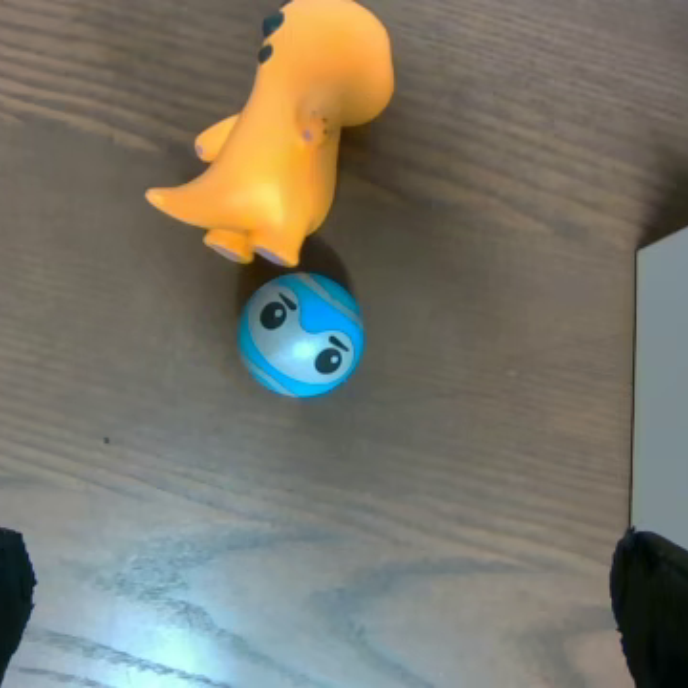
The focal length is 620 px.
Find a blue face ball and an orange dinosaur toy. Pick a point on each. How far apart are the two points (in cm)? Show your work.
Blue face ball: at (302, 331), depth: about 26.6 cm
Orange dinosaur toy: at (260, 197), depth: about 27.6 cm
Gap across the image: about 6.3 cm
Depth gap = 27.6 - 26.6 = 1.0 cm
Total distance = sqrt(gap across the image^2 + depth gap^2) = sqrt(6.3^2 + 1.0^2) = 6.4 cm
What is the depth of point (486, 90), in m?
0.356
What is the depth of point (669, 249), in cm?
32.3
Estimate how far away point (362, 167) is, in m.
0.343
